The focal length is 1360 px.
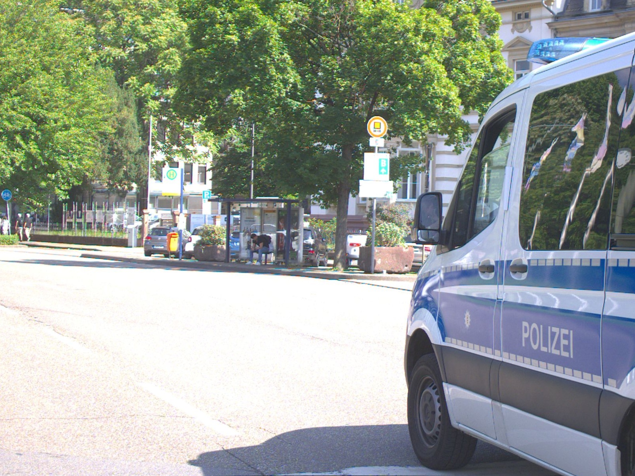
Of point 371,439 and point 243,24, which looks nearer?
point 371,439

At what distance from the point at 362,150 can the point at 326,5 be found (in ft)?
17.4

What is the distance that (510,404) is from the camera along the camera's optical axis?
21.5ft

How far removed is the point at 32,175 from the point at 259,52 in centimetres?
4095

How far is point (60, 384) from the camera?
485 inches

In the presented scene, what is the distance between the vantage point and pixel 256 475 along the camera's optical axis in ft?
27.1

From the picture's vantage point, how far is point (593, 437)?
19.0 feet

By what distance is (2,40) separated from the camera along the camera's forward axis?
72002 mm

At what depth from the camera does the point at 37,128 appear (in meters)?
76.6

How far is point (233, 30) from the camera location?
127 ft

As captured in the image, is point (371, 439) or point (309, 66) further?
point (309, 66)

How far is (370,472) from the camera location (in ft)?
27.1

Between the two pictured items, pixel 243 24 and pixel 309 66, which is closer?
pixel 243 24

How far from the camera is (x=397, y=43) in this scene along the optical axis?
39.7m

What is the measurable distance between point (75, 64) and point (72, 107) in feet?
11.1

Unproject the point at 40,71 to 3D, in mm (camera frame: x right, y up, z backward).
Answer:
(-15766, 9390, -77553)

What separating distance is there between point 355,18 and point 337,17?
5.12 feet

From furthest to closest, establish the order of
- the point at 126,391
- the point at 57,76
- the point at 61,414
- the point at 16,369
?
the point at 57,76 > the point at 16,369 > the point at 126,391 > the point at 61,414

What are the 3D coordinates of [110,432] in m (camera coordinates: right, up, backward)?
(-1.48, -1.39, -9.76)

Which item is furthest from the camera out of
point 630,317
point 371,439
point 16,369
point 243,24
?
point 243,24

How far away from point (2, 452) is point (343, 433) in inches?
94.4

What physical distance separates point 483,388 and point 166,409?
438 cm

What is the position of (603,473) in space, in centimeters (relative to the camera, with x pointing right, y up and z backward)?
(121, -100, -578)
